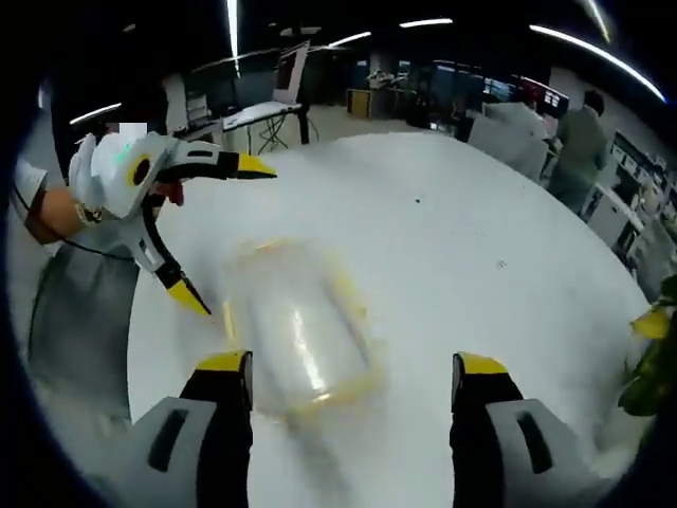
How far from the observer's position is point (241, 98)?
3.88 metres

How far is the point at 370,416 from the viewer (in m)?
0.18

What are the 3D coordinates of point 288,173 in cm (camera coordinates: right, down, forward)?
(-15.7, -22.6, 55.3)

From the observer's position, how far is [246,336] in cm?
23.8

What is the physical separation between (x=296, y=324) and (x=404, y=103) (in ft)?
18.28

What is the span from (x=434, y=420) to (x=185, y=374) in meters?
0.29

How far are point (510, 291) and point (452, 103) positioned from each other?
199.45 inches

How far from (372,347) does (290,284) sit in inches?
5.43

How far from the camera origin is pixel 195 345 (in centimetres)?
22.1

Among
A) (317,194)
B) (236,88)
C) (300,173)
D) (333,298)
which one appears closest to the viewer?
(333,298)

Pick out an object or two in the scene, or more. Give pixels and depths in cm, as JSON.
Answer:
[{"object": "container", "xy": [296, 328], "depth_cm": 24.8}]

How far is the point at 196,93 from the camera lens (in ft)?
10.85

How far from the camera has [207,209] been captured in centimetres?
44.4

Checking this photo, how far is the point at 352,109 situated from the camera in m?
4.43

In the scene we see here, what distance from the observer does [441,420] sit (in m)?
0.17

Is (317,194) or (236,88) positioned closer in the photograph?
(317,194)

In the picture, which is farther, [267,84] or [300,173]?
[267,84]

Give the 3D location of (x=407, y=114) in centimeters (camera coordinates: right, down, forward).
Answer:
(141.6, -333.2, 430.2)
